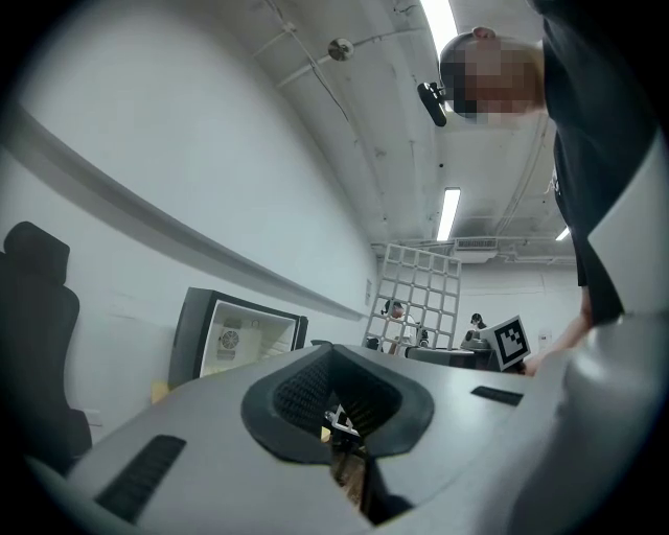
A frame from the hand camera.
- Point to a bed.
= Not found
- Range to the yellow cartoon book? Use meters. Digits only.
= No yellow cartoon book in view
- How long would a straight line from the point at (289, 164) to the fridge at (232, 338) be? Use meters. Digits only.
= 1.40
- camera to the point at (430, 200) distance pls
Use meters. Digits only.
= 2.29
